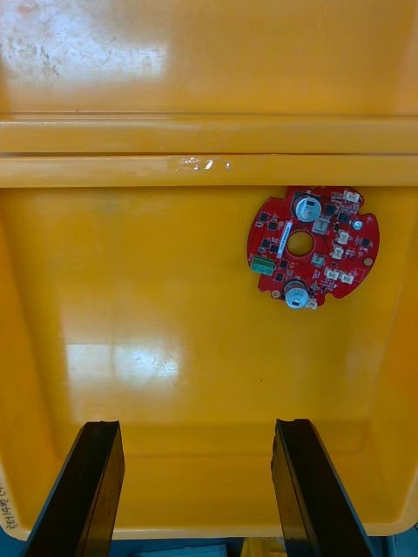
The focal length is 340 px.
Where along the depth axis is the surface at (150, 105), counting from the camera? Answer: 21.7 cm
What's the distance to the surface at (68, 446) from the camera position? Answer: 33.4 cm
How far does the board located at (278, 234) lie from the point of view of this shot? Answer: 24.4 cm
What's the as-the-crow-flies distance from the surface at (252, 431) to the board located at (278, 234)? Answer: 19.8 cm
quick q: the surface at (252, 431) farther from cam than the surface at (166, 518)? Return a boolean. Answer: true
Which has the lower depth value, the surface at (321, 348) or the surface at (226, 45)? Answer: the surface at (226, 45)
